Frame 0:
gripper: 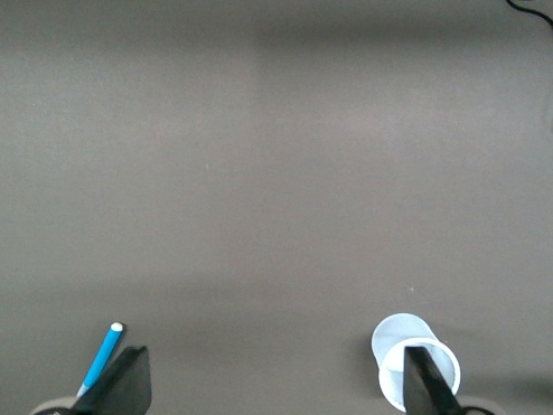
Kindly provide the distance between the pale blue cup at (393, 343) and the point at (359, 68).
~0.337 m
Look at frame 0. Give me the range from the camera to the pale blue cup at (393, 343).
~0.503 m
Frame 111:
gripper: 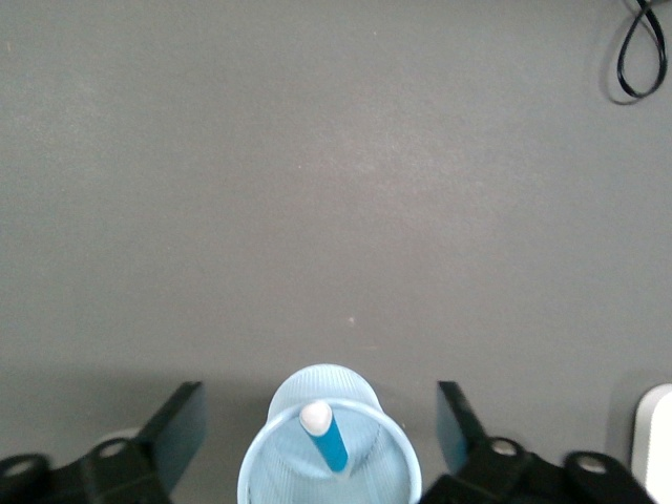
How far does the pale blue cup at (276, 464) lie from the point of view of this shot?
~0.241 m
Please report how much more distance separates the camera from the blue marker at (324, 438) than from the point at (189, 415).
~0.049 m
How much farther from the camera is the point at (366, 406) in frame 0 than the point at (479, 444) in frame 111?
0.470 m
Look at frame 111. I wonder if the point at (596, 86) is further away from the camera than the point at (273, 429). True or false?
true
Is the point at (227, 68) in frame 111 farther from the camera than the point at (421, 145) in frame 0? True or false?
false
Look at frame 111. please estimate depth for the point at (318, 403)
~0.176 m
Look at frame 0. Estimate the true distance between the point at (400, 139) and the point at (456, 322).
~0.252 m
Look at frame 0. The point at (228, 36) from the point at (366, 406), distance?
~0.520 m
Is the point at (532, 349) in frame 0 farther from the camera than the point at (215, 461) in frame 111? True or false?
true
